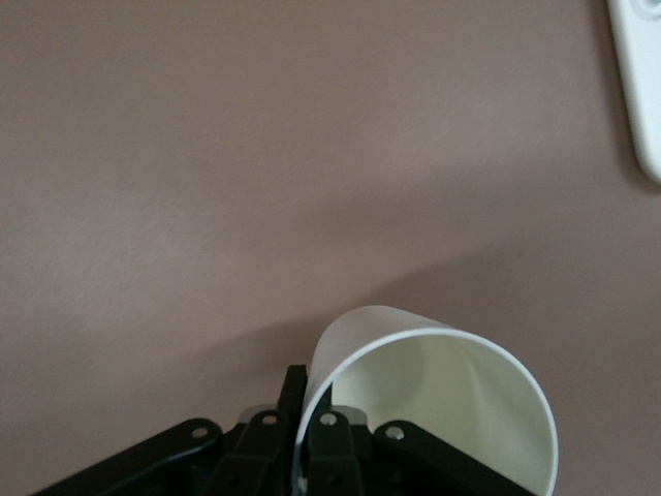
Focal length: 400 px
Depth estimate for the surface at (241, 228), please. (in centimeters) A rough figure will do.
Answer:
Approx. 25 centimetres.
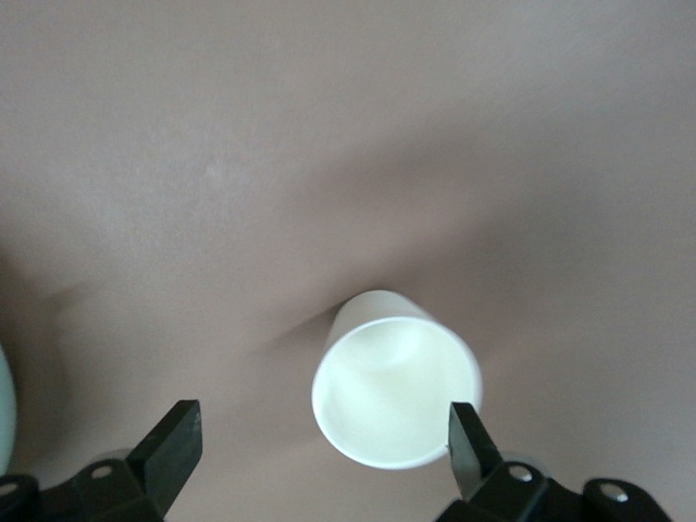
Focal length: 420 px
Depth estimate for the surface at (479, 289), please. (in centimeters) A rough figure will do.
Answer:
Approx. 27 centimetres.
